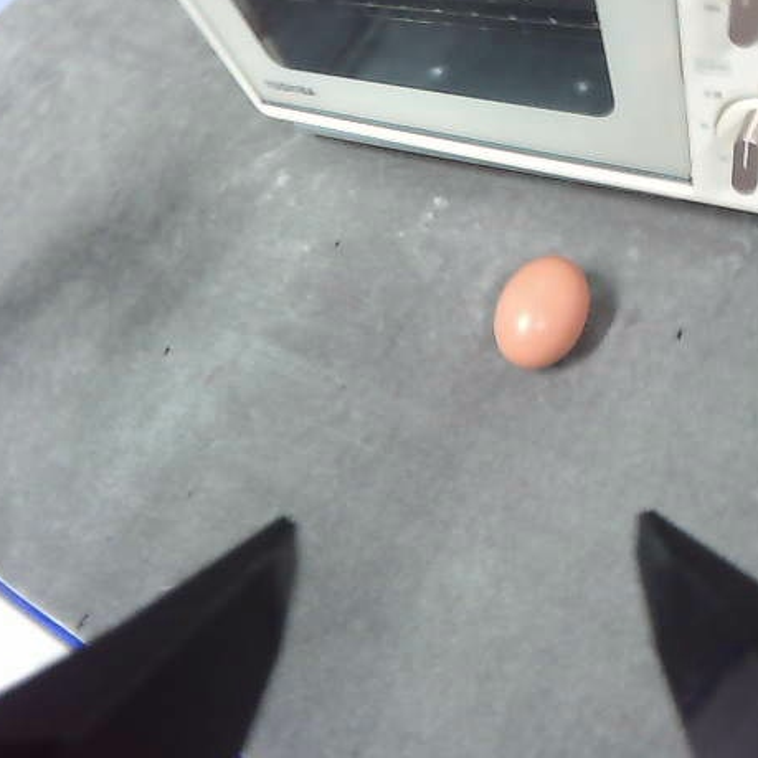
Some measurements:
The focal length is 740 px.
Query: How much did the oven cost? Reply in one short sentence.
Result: The photo can't tell me what it cost.
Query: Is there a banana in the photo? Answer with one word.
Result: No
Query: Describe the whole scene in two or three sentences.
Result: A brown egg rests on a grey surface in front of a white toaster oven with a dark glass door. Two dark gripper fingers reach in from the bottom corners of the view. A blue edge and a patch of white show at the lower left.
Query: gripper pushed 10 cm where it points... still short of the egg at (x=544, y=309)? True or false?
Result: true
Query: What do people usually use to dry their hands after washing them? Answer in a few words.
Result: A towel
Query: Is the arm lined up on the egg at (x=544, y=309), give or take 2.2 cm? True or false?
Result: false
